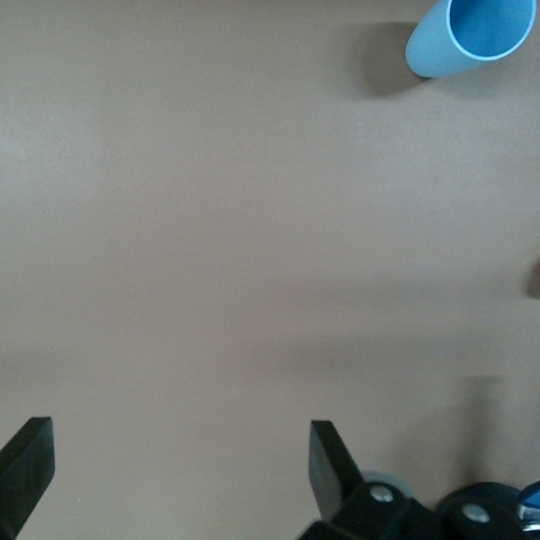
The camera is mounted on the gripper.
the sky blue cup side-to-side offset from the jaws - right: 22.7 cm
the sky blue cup forward distance from tips along the gripper's axis - 27.0 cm
Tool tip up/down in camera frame to the sky blue cup - up
